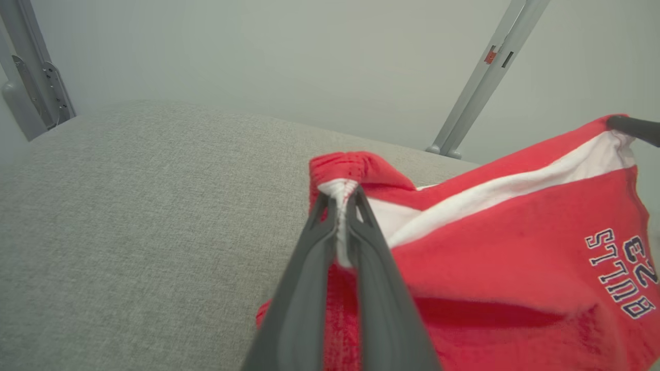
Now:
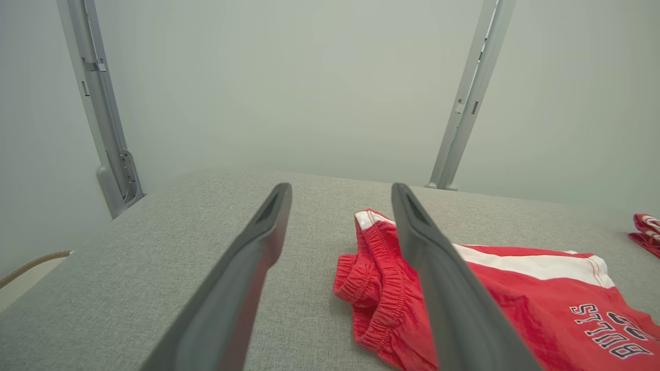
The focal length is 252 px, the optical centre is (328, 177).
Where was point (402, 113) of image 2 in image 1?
[419, 54]
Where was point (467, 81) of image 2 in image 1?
[508, 23]
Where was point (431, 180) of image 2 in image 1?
[435, 142]
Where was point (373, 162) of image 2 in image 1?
[372, 113]
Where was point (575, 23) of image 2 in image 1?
out of view
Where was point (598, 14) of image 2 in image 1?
out of view
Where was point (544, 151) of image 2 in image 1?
[565, 126]
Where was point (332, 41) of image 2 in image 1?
out of view
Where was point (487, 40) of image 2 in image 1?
out of view
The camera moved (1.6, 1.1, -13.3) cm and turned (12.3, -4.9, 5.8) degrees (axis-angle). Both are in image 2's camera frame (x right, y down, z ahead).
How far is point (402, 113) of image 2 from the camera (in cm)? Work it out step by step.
Same point in image 1: (419, 54)
Lens distortion: small
Without the rotation = (419, 54) rotated by (-12.3, 4.9, -5.8) degrees = (426, 104)
Shift in x = 426 - 402 = 24 px
Pixels from centre = 426 - 328 = 98 px
Depth = (focal length · move right - pixels from centre · move ahead) / shift = (252 · 1.6 - 98 · (-13.3)) / 24 = (403.2 - (-1303.4)) / 24 = 1706.6 / 24 = 71.1 cm
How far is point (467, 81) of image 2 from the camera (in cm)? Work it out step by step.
Same point in image 1: (508, 23)
Lens distortion: too large to triangulate
Depth ≈ 66.1 cm
